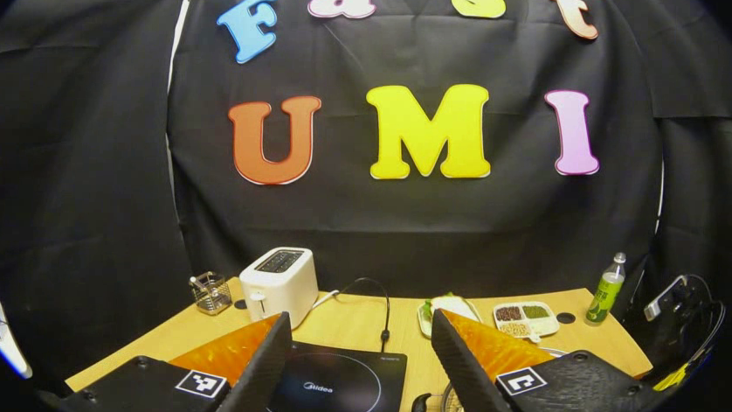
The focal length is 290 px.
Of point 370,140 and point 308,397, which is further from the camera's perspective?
point 370,140

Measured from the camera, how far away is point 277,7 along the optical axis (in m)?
0.670

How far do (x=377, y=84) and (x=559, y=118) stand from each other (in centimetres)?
53.5

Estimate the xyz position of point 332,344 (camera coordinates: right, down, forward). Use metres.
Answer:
(-0.069, 0.324, 0.509)

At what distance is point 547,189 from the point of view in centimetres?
66.2

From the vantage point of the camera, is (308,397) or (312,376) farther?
(312,376)

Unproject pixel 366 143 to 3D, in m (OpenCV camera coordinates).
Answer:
(0.001, -0.190, 0.727)

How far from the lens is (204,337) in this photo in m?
0.472

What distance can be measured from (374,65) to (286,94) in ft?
0.880

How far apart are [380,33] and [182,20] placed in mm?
825

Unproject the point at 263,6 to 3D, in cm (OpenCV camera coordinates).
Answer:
(-35.4, -76.8, 67.1)

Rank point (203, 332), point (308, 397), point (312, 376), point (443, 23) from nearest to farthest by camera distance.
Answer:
point (308, 397) < point (312, 376) < point (203, 332) < point (443, 23)

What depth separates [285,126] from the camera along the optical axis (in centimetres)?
74.6

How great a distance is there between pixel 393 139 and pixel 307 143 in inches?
9.34

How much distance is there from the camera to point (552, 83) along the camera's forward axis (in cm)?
60.8

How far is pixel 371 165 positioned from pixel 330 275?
1.248 feet

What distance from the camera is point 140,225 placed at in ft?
2.159

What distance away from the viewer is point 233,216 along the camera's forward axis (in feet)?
2.624

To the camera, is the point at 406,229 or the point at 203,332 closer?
the point at 203,332

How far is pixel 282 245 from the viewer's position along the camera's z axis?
796mm

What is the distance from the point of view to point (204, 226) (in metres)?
0.818

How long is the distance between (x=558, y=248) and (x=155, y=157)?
1298mm

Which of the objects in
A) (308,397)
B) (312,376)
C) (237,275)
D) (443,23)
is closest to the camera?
(308,397)
